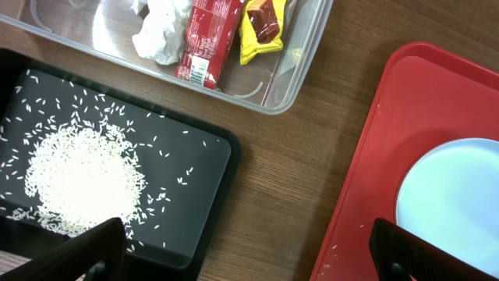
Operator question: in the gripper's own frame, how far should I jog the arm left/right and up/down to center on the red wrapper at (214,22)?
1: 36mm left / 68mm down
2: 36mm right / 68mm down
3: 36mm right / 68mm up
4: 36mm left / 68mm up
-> 4
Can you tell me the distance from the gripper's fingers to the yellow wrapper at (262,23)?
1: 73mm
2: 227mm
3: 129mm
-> 2
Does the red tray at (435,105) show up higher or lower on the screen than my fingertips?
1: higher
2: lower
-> 1
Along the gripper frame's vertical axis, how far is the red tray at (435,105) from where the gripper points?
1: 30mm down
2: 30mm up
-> 1
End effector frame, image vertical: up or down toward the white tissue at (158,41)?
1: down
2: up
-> 2
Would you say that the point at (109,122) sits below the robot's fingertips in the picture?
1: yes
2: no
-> 2
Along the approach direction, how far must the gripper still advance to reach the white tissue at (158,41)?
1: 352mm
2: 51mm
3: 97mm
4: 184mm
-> 4
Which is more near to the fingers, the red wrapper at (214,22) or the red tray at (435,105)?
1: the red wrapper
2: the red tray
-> 1
